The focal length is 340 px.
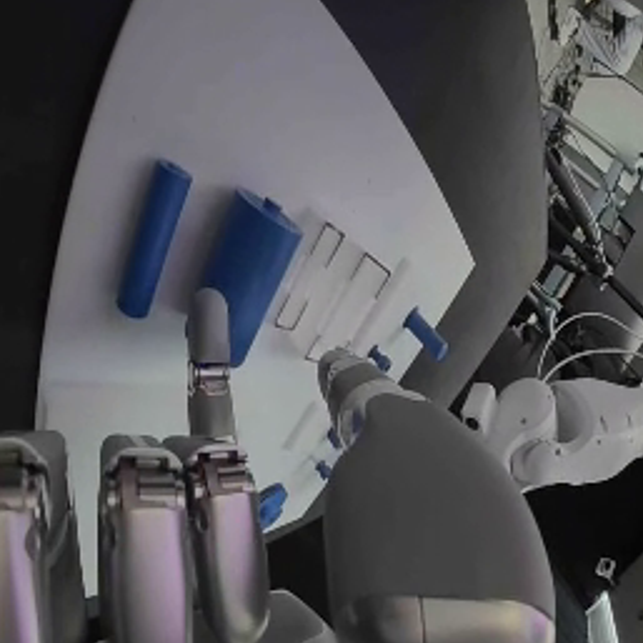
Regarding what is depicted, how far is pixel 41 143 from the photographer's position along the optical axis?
0.08 m

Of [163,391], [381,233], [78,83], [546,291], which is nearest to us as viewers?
[78,83]

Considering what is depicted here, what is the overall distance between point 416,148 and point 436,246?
95 mm

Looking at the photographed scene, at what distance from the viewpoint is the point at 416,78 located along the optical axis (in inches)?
7.23

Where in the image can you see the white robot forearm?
(619, 424)

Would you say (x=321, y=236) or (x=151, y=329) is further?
(x=321, y=236)

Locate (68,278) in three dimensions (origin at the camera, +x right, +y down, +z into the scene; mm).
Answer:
(-96, -17, 107)

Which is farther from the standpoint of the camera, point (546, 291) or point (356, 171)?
point (546, 291)

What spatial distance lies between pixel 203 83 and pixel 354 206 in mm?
109

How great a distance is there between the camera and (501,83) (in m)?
0.25

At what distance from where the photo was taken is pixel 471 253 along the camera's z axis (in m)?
0.37

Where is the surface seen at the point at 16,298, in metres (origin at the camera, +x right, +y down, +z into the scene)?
(-0.117, -0.013, 0.097)

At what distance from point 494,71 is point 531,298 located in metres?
1.47

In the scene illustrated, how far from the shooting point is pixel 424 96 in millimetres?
195

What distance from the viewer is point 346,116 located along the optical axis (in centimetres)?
16.4

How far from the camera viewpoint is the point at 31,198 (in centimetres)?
8.9

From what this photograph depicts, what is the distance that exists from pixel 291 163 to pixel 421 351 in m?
0.31

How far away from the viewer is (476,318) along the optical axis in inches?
20.68
